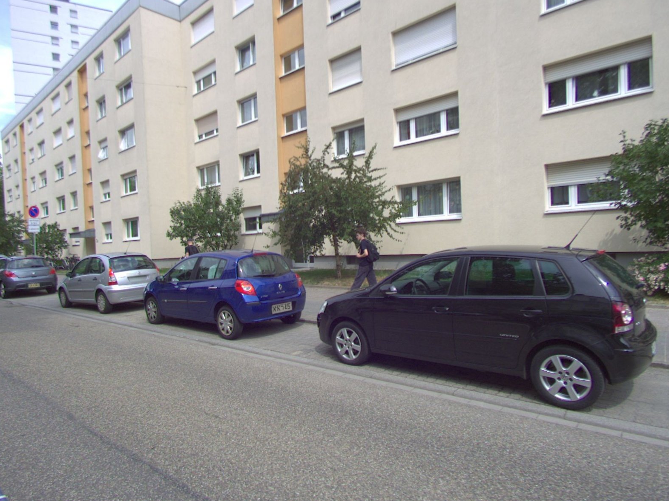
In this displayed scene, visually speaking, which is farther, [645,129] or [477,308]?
[645,129]

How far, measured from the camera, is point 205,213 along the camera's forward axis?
812 inches

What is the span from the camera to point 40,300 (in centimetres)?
1411

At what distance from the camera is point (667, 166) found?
30.4 feet

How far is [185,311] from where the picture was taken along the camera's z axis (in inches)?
308

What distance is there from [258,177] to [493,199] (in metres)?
11.5

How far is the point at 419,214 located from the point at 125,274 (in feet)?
33.1

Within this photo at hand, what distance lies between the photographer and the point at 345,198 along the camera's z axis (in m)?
13.3

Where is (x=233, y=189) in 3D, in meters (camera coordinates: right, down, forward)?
(-5.46, -3.17, 22.41)

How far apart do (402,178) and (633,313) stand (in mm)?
12306

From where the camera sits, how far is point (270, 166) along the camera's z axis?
20.4 m

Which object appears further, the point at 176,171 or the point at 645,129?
the point at 176,171

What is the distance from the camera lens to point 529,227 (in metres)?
13.1

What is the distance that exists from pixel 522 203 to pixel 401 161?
4.43 meters

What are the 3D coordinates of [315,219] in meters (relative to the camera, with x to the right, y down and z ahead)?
(-0.69, -1.05, 14.59)

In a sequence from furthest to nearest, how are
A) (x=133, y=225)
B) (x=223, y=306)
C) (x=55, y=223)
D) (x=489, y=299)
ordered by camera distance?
1. (x=55, y=223)
2. (x=133, y=225)
3. (x=223, y=306)
4. (x=489, y=299)

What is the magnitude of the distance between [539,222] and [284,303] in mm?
8882

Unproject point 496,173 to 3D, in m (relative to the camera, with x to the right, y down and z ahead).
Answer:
(4.97, -2.32, 13.63)

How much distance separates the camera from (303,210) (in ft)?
41.7

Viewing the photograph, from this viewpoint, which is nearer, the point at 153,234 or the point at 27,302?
the point at 27,302

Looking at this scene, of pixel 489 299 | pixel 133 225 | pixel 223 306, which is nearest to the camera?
pixel 489 299

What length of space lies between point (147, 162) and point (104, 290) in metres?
15.5

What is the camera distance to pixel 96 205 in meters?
28.8
